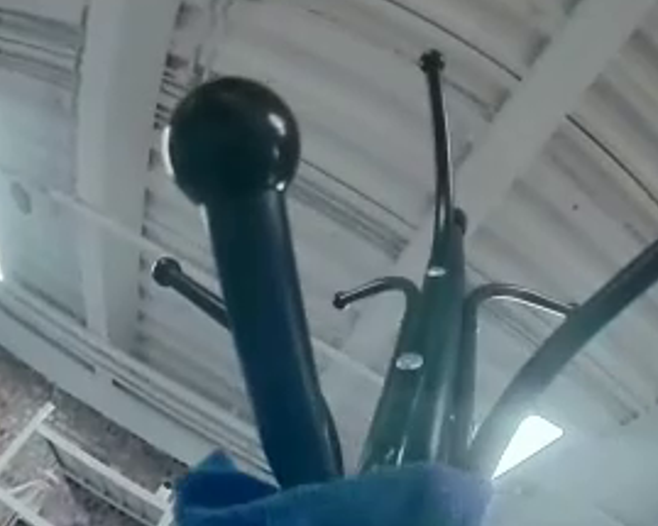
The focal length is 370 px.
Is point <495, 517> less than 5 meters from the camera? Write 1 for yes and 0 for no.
1
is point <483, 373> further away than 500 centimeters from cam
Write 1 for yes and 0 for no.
0
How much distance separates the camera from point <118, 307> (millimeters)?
The camera is 2416 millimeters from point <118, 307>.
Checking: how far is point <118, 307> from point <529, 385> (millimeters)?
It's about 2762 millimeters.
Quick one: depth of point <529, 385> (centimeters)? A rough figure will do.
Roughly 13 centimeters.
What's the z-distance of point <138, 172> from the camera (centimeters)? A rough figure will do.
The camera is 203 centimeters from point <138, 172>.
